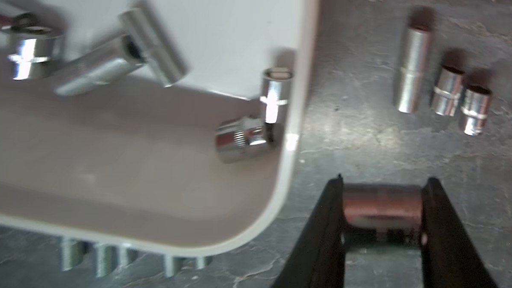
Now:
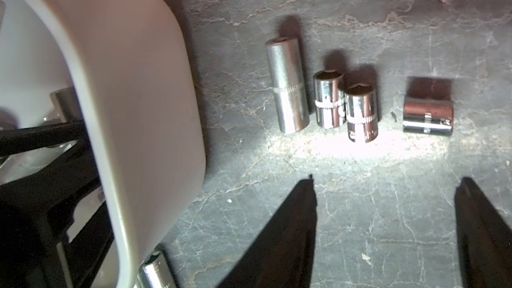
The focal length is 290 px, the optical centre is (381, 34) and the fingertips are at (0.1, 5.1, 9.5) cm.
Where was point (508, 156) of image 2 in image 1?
out of view
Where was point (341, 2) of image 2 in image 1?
[476, 10]
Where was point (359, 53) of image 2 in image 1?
[477, 56]
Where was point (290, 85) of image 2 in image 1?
[418, 70]
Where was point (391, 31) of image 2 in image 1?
[510, 46]
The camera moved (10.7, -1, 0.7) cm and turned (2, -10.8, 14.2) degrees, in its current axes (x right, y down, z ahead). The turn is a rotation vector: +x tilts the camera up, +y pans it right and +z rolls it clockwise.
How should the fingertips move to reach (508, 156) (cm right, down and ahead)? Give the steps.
Match in image 1: out of view, so can't triangulate
Estimated depth: about 16.0 cm
Right of the camera: about 7.0 cm
Down from the camera: about 6.3 cm
From the fingertips = (right, down, depth) - fingertips = (7.0, 6.3, 16.0) - (0.1, 5.1, 9.5) = (6.9, 1.2, 6.5) cm
Between the fingers? no
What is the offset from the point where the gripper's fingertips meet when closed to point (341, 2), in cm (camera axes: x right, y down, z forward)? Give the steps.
Match in image 1: (476, 10)
Lens distortion: small
Without the rotation = (476, 10) rotated by (-2, 10.8, -14.2) degrees = (532, -13)
Parallax in x = 532 - 341 = 191 px
Pixels from centre = 532 - 381 = 151 px
Depth = (focal length * move right - pixels from centre * move ahead) / parallax = (290 * 10.7 - 151 * 0.7) / 191 = (3103 - 105.7) / 191 = 2997.3 / 191 = 15.7 cm
Right of the camera = (x - centre x) * depth / focal length = (341 - 381) * 15.7 / 290 = -2.2 cm
Down from the camera = (y - centre y) * depth / focal length = (2 - 34) * 15.7 / 290 = -1.7 cm
From the fingertips = (right, down, depth) - fingertips = (-2.2, -1.7, 15.7) - (0.1, 5.1, 9.5) = (-2.3, -6.8, 6.2) cm
Between the fingers? no
